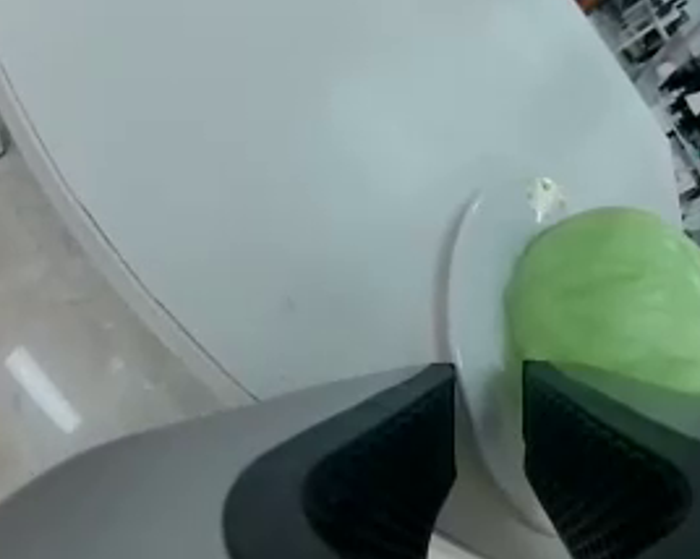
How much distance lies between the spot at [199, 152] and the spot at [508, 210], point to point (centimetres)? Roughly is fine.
12 cm.

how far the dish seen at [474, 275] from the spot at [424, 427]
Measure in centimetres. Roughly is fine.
5 cm.

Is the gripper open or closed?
It is open.

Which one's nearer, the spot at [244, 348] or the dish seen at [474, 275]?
The spot at [244, 348].

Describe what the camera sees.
A gripper with dark, ridged fingertips reaches over a white table with a curved edge. A rounded pale green object sits on a white plate to the right. A shiny floor shows at the left, and there is clutter in the background at the upper right.

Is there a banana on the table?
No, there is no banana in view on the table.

